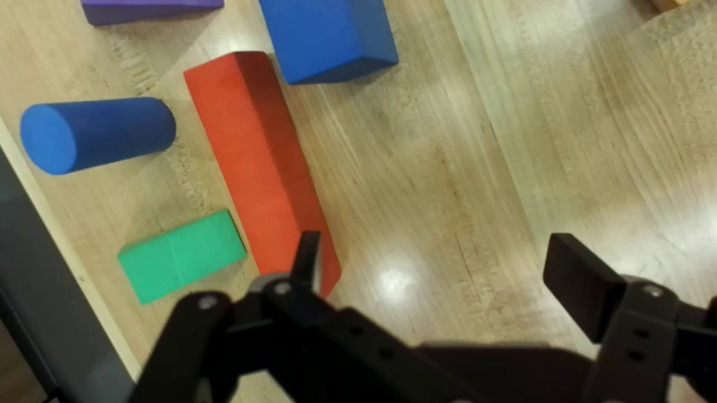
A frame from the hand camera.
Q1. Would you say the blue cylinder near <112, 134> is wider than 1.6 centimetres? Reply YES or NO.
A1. YES

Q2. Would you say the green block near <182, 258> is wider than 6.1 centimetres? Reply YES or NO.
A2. NO

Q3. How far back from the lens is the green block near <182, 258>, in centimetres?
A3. approx. 27.1 centimetres

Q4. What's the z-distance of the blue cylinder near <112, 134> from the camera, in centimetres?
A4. approx. 23.6 centimetres

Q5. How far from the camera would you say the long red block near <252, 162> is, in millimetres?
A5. approx. 237 millimetres

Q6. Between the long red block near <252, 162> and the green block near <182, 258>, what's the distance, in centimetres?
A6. approx. 8.9 centimetres

